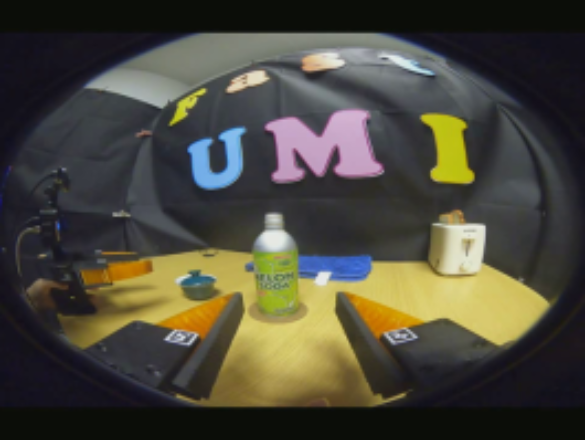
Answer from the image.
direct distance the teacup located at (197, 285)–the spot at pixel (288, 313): 17.9cm
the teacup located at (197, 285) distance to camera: 31.7cm
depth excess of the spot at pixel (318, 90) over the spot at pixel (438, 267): 16.1cm
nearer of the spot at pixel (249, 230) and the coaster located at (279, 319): The coaster located at (279, 319)
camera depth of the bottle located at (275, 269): 25.1cm
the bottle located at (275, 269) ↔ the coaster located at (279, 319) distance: 10.0cm
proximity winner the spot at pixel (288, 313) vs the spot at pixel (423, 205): The spot at pixel (288, 313)
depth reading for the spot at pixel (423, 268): 44.1cm
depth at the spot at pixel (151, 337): 5.9cm
